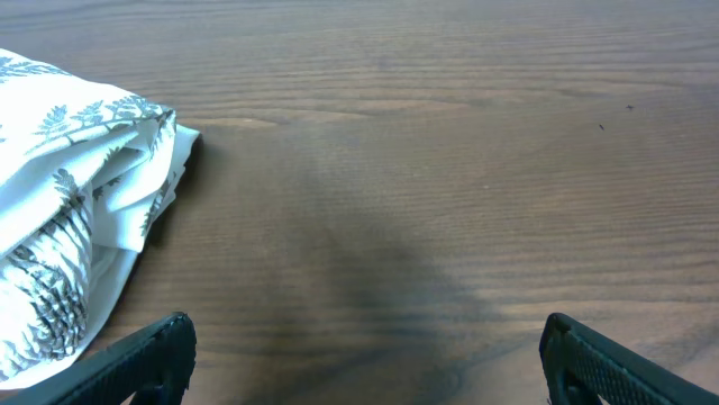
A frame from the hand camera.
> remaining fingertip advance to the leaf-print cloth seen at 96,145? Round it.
about 3 inches
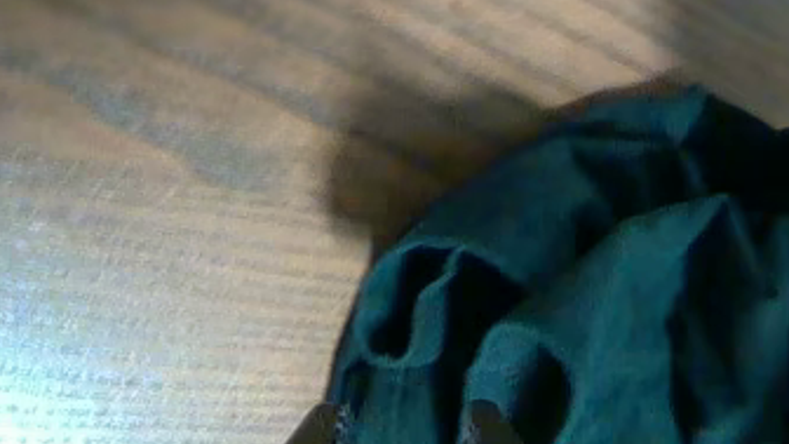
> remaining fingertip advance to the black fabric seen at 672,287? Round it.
about 4 inches
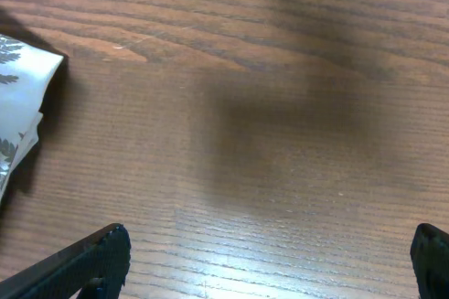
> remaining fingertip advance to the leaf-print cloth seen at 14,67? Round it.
about 5 inches
